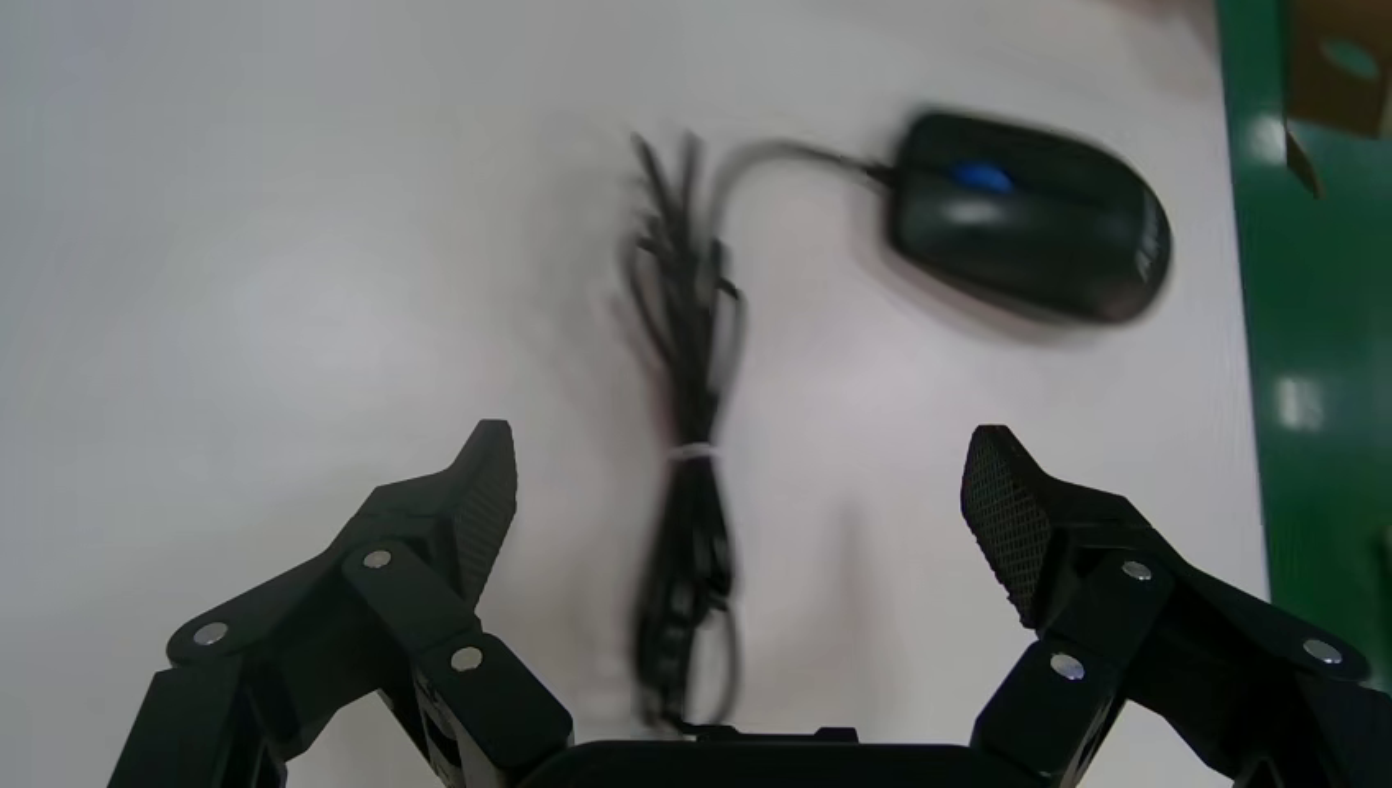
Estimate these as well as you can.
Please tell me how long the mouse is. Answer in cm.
It's about 10.8 centimetres long.
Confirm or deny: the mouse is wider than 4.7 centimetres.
yep
